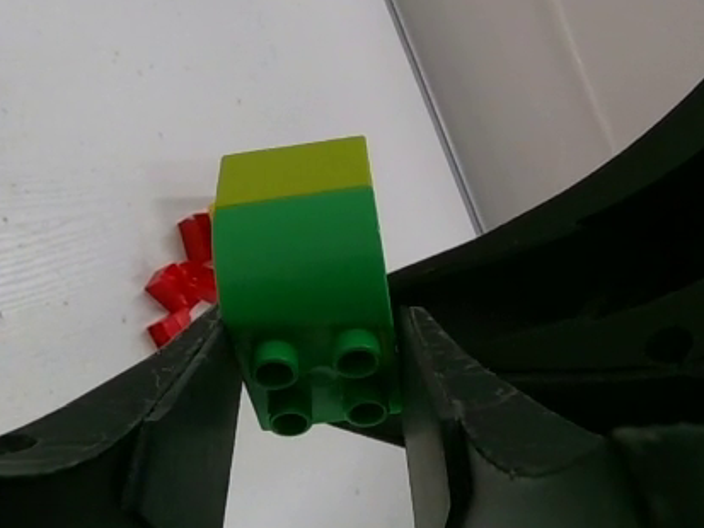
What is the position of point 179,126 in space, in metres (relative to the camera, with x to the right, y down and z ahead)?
(-0.118, -0.094, 0.452)

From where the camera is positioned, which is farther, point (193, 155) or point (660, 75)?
point (660, 75)

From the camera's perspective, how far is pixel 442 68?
2.595 feet

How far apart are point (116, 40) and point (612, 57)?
494 mm

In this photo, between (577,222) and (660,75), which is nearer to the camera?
(577,222)

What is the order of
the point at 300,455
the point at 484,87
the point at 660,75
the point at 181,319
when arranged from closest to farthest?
the point at 181,319
the point at 300,455
the point at 660,75
the point at 484,87

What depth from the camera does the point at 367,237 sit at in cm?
12.8

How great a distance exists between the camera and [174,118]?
450 millimetres

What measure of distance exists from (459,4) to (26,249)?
58.9cm

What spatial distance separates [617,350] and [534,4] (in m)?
0.67

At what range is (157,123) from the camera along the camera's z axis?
1.433 feet

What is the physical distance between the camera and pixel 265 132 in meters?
0.52

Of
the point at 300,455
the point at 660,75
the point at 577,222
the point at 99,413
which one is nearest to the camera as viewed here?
the point at 99,413

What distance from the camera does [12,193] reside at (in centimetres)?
34.9

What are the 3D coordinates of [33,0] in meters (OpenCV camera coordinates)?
(-0.192, -0.158, 0.392)

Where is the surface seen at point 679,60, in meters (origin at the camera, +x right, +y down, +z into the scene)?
(0.318, -0.198, 0.643)

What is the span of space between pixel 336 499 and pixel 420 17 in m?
0.57

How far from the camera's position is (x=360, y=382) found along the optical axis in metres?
0.14

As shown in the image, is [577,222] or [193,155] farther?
[193,155]

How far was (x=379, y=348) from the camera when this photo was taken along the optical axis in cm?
13.5

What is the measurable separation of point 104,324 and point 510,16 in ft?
1.87

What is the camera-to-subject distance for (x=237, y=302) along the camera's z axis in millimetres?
129

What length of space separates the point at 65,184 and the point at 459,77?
52.8cm
